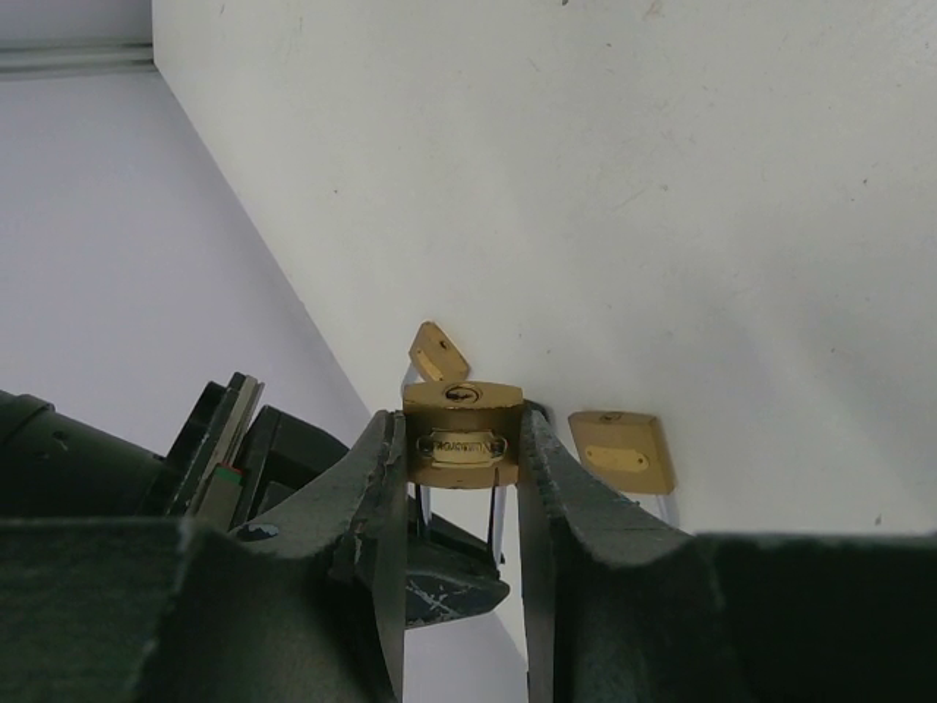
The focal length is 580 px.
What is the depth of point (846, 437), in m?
0.274
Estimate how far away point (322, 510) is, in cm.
8.3
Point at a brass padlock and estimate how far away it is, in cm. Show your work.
Position in the image: (463, 425)
Edges: (463, 381), (463, 488)
Apparent size = 488 − 381 = 107 px
True size ≈ 2.6 cm
Depth = focal length × true size ÷ apparent size = 580 × 2.6 ÷ 107 = 14.1 cm
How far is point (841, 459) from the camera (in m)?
0.280
